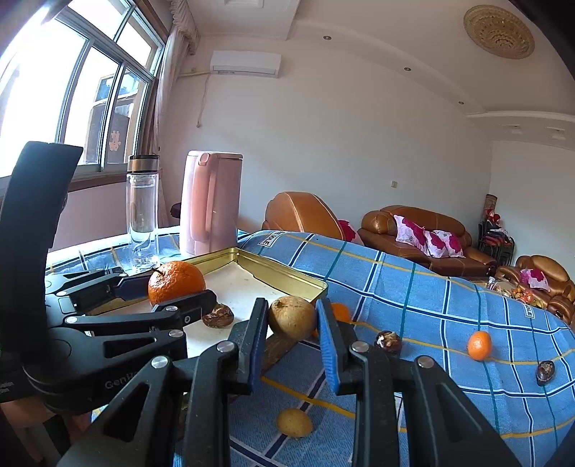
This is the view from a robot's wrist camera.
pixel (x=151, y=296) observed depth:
14 cm
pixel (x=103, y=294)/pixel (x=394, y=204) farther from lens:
Pixel (x=394, y=204)
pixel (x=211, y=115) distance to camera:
207 cm
